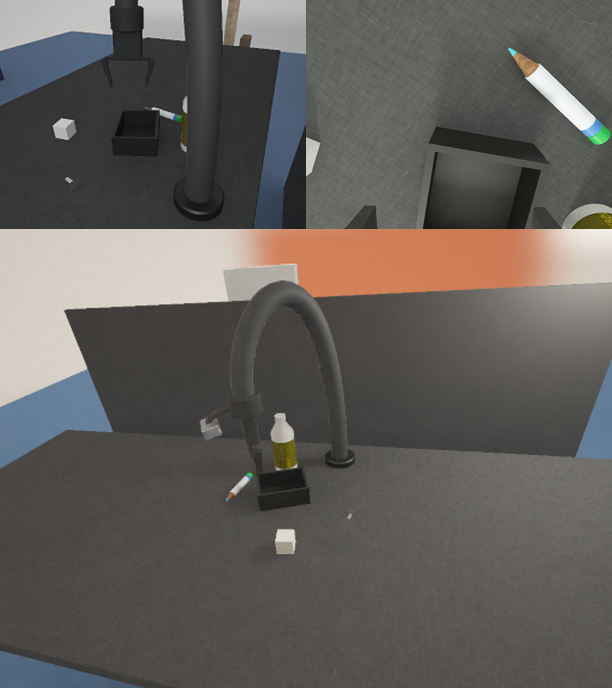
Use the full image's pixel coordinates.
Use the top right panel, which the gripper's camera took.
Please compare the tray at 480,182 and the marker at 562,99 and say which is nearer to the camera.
The marker.

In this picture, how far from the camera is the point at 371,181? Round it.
0.25 m.

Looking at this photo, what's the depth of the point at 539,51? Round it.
0.22 m.

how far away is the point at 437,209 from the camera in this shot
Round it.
0.26 m.

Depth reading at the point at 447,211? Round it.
0.26 m.

